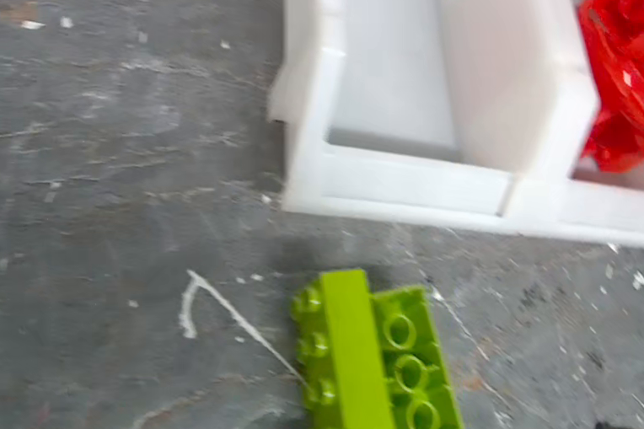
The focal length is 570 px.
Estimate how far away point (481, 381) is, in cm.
26.4
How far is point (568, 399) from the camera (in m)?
0.278
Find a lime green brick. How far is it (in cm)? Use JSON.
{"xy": [348, 404], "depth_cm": 20.5}
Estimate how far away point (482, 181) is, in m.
0.256
